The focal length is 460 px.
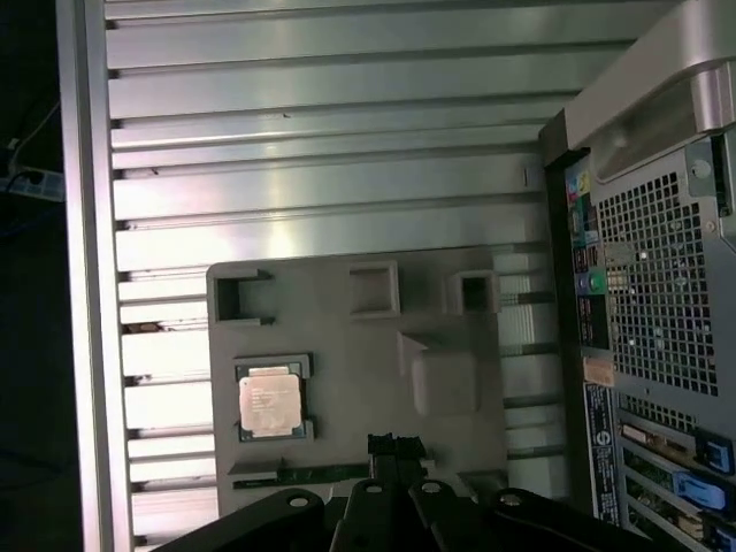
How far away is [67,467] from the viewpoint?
112.6 centimetres

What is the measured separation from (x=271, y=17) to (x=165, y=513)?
392 millimetres

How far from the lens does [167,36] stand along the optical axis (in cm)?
35.4

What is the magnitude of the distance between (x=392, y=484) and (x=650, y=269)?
212 mm

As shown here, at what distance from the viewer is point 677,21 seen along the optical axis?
199mm

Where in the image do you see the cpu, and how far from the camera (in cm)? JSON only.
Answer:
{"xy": [273, 404], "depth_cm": 32.4}

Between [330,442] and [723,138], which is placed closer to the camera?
[723,138]

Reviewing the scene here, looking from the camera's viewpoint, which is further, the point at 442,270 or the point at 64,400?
the point at 64,400

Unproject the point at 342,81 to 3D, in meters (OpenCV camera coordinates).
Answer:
(-0.020, -0.158, 0.356)

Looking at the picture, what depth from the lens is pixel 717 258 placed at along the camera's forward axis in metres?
0.203

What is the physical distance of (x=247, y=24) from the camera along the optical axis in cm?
35.6

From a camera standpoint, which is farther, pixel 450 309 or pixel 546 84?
pixel 546 84

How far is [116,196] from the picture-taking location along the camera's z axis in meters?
0.347

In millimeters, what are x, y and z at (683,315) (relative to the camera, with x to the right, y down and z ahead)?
(160, 17, 227)

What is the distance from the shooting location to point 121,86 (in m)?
0.351

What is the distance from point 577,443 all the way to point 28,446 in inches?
51.48

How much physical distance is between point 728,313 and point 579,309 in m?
0.136

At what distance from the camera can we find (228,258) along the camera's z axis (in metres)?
0.348
